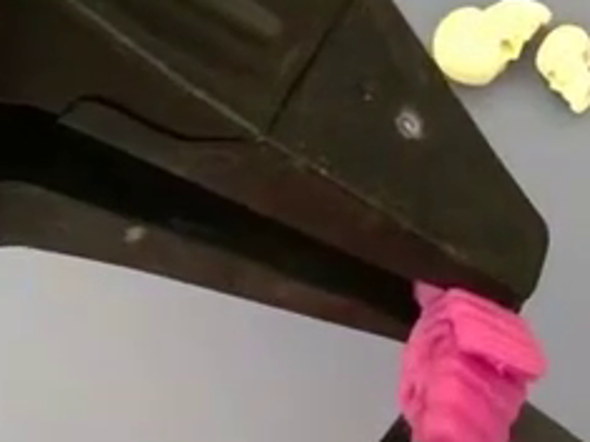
Estimate depth: the point at (473, 310). Give it in inches.
Answer:
3.6
How distant is the point at (523, 365) from the bumpy pink skeleton trinket at pixel (460, 393) in inches?
Answer:
0.3
I'd like to know the distance between the point at (277, 96) and the point at (177, 219). Give it in inches.
Answer:
0.9
